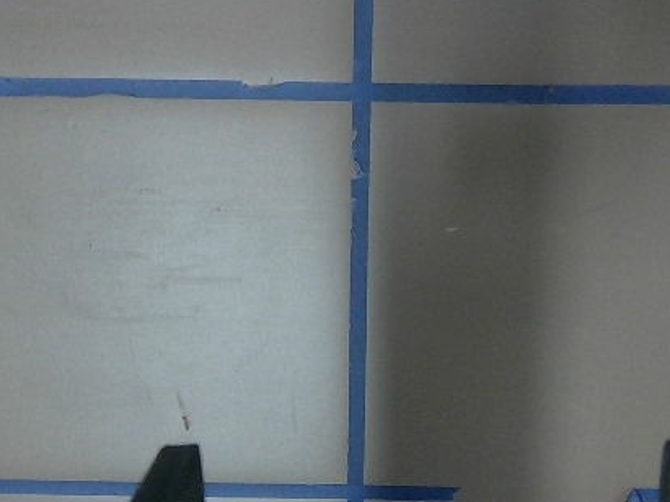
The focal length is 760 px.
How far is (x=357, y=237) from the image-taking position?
42.4 centimetres

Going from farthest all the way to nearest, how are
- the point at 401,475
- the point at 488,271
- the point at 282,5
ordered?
the point at 401,475 → the point at 488,271 → the point at 282,5

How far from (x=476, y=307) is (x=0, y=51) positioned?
0.290m

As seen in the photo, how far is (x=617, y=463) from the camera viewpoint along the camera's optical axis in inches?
17.63

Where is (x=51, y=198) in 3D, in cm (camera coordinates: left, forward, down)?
(15.5, 42.8, -2.9)

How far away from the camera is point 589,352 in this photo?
0.433m

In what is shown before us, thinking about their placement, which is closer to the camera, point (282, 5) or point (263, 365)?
point (282, 5)

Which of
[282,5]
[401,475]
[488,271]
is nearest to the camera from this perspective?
[282,5]

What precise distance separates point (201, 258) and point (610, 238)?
22.8cm

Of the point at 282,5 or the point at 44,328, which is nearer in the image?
the point at 282,5

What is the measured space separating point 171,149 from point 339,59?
10.2cm

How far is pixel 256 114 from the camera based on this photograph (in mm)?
412

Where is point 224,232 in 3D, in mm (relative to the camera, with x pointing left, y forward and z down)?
(61, 427, -10)

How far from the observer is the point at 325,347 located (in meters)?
0.440

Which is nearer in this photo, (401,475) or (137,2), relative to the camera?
(137,2)

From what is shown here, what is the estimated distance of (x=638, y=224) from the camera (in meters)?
0.415

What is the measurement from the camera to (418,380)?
1.451ft

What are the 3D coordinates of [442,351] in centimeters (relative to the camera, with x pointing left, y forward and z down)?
(-6.2, 43.8, 5.8)

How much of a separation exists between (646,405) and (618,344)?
4.3 cm

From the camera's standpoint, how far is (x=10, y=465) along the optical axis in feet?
1.536

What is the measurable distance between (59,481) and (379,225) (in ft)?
0.823

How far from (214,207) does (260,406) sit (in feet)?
0.395

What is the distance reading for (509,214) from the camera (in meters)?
0.418
